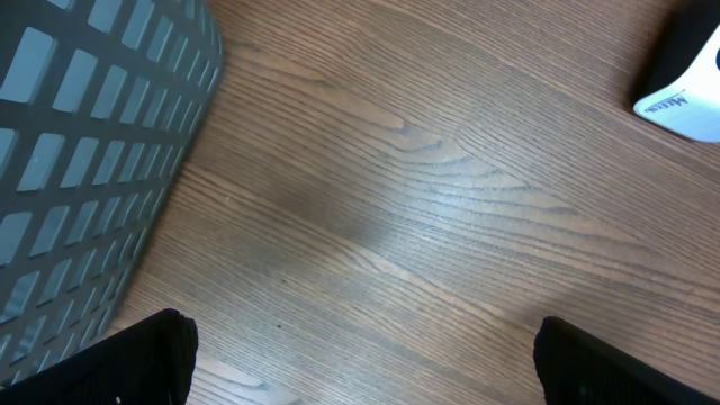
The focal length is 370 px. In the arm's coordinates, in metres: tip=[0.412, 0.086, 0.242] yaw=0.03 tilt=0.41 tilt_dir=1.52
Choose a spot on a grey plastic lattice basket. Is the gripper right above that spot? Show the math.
Grey plastic lattice basket: pixel (110, 62)
Going straight down, the gripper lands at: (350, 226)
Offset right in the picture ≈ -0.112 m
Offset up in the picture ≈ 0.093 m
Picture right, in the arm's axes = (cos(yaw), sin(yaw)) = (cos(0.03), sin(0.03)) = (1.000, 0.030)
Picture up, in the arm's axes = (-sin(yaw), cos(yaw)) = (-0.030, 1.000)
Move = offset right × picture right + offset up × picture up = -0.112 × (1.000, 0.030) + 0.093 × (-0.030, 1.000) = (-0.115, 0.090) m
Goal = tip + move = (0.412, 0.086) + (-0.115, 0.090) = (0.297, 0.176) m
Length of the move = √((-0.115)² + 0.090²) = 0.146 m
Lined up (within 0.02 m)? 0.146 ≥ 0.02, so no
